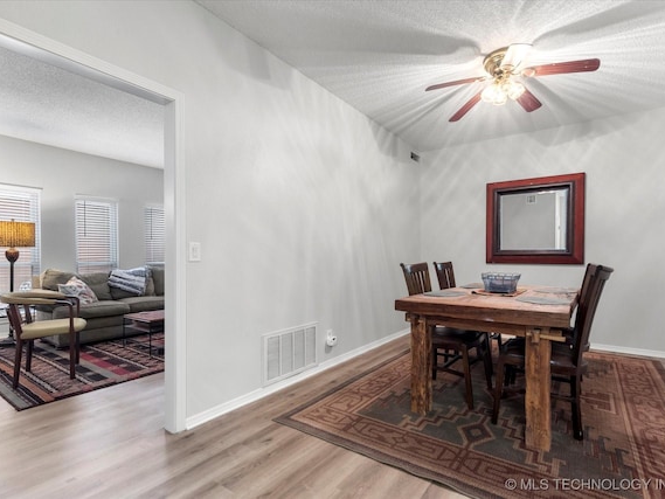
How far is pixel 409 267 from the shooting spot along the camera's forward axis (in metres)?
2.97

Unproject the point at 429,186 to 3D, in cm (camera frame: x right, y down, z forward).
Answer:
(142, -92, 513)

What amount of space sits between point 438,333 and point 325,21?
7.80 ft

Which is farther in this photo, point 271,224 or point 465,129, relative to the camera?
point 465,129

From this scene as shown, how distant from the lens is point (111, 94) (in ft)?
11.7

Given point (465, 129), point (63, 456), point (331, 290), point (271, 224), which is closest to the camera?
point (63, 456)

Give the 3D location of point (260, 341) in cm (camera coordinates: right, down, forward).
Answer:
(-55, 70, 272)

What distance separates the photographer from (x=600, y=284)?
1959 mm

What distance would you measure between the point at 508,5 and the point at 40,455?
3.75 m

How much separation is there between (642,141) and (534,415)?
11.4 ft

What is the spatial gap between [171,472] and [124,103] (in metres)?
3.57

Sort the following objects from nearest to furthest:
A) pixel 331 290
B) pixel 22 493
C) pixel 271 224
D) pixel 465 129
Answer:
1. pixel 22 493
2. pixel 271 224
3. pixel 331 290
4. pixel 465 129

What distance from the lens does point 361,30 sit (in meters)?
2.45

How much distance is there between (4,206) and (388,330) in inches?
211

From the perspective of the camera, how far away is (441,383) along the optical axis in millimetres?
2904

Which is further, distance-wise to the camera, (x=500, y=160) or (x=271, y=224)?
(x=500, y=160)

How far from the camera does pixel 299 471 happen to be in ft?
5.88

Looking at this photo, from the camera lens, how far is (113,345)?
4402 mm

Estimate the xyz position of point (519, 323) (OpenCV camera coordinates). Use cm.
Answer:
(104, 41, 194)

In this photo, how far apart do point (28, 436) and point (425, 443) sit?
7.79 ft

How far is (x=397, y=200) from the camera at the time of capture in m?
4.63

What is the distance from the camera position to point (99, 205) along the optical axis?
231 inches

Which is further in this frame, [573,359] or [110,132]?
[110,132]
